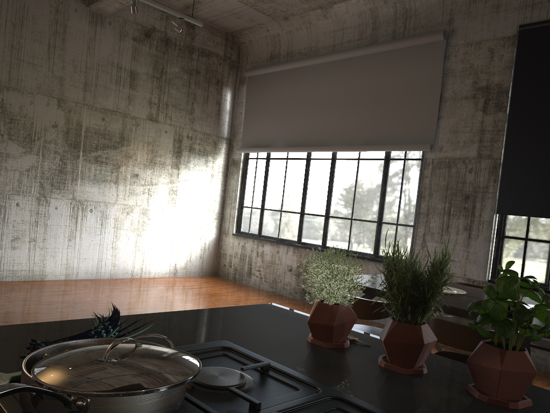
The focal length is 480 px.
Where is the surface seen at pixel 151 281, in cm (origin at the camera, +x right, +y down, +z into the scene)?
(-235, 113, 902)

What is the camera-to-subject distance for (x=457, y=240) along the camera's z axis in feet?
22.1

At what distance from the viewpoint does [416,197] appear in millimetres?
7360

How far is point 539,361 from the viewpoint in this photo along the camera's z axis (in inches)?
233

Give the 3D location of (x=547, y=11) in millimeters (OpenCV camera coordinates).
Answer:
(3490, -2696, 6095)

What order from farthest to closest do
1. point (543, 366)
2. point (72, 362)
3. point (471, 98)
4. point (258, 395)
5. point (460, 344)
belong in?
point (471, 98) → point (543, 366) → point (460, 344) → point (258, 395) → point (72, 362)

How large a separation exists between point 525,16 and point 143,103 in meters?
6.39

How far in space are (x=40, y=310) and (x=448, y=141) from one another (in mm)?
6061

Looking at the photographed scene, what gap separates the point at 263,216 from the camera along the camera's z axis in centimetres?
979

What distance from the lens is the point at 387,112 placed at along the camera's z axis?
7665mm

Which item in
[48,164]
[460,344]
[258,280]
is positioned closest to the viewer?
[460,344]

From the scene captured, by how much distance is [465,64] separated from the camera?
6.82 m

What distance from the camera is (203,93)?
989 centimetres

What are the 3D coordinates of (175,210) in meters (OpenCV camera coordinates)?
(-2.02, -0.23, 9.70)

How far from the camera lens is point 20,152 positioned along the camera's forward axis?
24.9 ft

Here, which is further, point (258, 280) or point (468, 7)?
point (258, 280)

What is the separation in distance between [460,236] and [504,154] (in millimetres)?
1260

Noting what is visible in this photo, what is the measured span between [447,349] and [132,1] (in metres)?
6.37

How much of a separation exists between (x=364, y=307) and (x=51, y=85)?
21.7ft

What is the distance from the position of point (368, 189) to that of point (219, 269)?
4120mm

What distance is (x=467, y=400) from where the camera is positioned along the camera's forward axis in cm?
103

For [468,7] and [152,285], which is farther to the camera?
[152,285]

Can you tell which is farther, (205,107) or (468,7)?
(205,107)
